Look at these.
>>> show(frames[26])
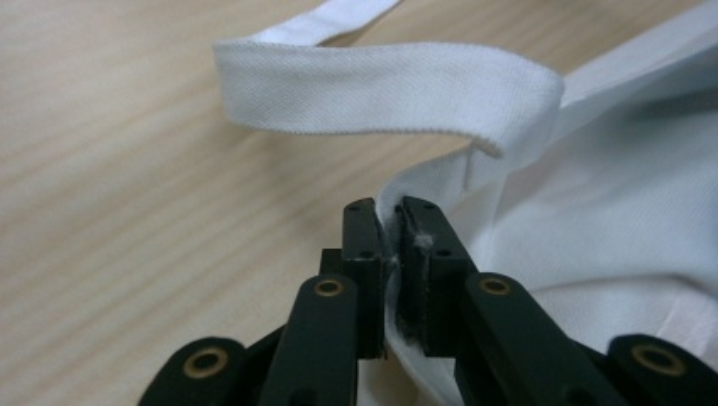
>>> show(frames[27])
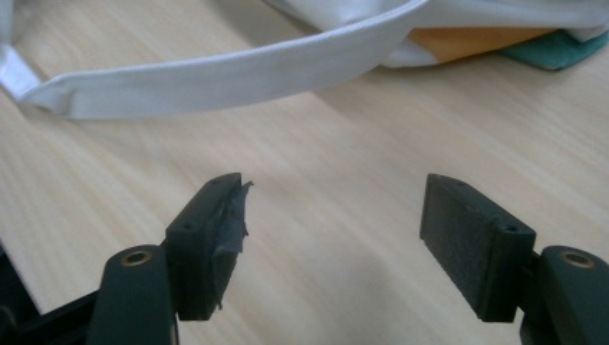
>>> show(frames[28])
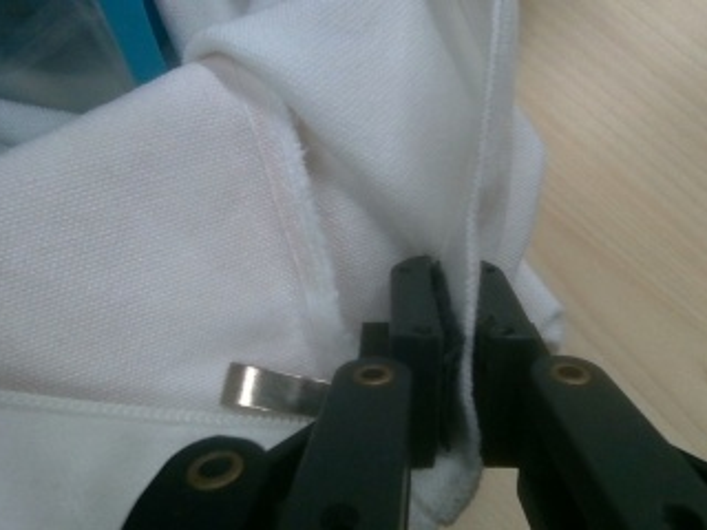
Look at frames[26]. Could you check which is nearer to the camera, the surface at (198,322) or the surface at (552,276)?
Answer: The surface at (198,322)
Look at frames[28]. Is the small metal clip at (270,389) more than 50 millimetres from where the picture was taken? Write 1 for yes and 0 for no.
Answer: 1
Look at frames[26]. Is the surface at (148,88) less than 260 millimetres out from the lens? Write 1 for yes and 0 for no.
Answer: 1
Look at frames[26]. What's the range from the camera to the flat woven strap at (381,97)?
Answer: 93 millimetres
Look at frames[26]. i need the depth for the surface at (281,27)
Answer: 171 millimetres
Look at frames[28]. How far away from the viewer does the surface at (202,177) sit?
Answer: 93 millimetres
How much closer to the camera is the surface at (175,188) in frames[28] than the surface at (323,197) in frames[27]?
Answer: 55 millimetres
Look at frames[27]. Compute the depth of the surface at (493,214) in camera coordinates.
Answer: 71 millimetres
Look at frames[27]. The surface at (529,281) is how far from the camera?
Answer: 64 millimetres
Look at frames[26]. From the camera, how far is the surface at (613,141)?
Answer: 185 millimetres
